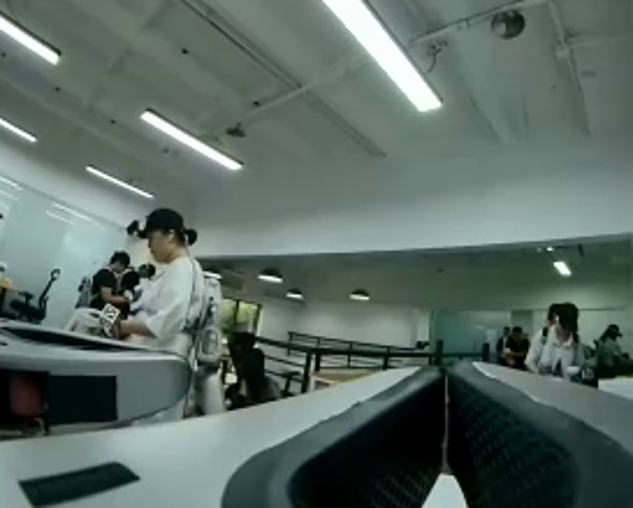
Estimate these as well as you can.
How far from the camera would you say the spot at pixel (501, 286) is?
A. 2.17 m
B. 1.08 m
C. 4.36 m
C
Could you check if the spot at pixel (474, 140) is closer to the camera than 1.5 m?
A. Yes
B. No
B
Between the spot at pixel (474, 140) and the spot at pixel (511, 154), what's the distance?
A. 0.46 m
B. 0.82 m
A
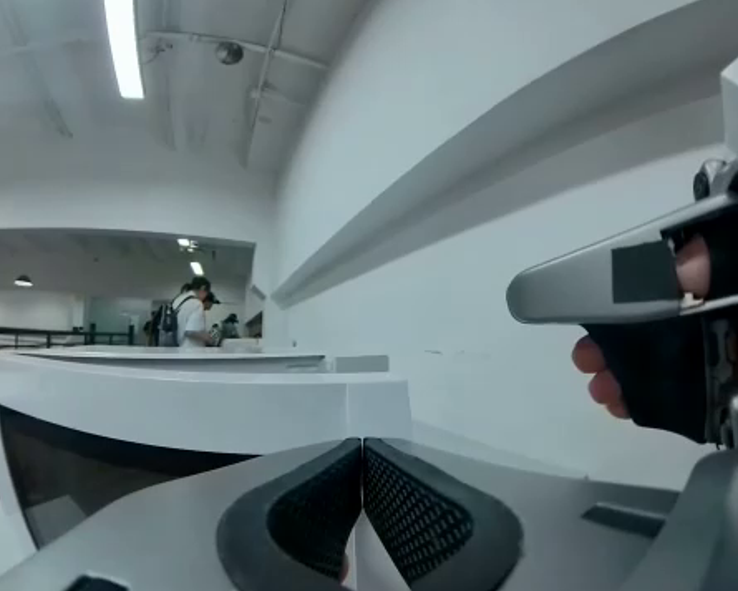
How far from the camera would you say the spot at pixel (242, 155) is?
A. 2.57 m
B. 1.30 m
A
Could you check if the spot at pixel (322, 219) is closer to the camera than 0.6 m?
A. Yes
B. No
B
Between the spot at pixel (561, 130) and the spot at pixel (242, 155), what's the distance?
A. 7.97 m
B. 3.14 m
C. 1.97 m
D. 5.00 m
B
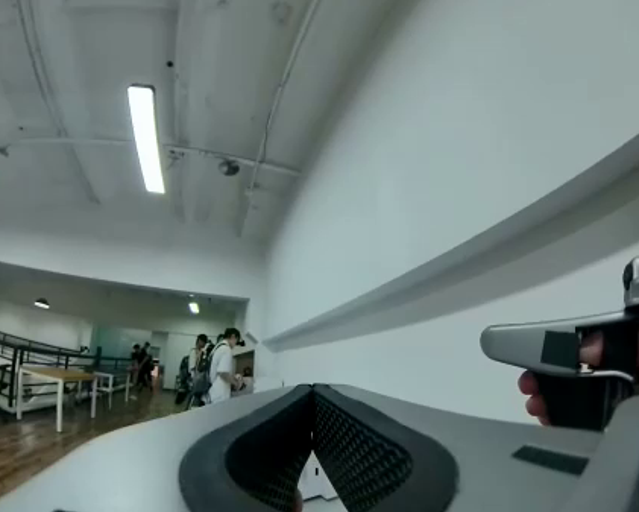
How far from the camera would you say the spot at pixel (324, 269) is?
A. 1.44 m
B. 0.87 m
A
Could you check if the spot at pixel (236, 78) is closer to the camera than 0.7 m?
A. No
B. Yes
A
Between the spot at pixel (427, 160) and the spot at pixel (236, 78), what's the distance?
A. 0.90 m
B. 1.74 m
B
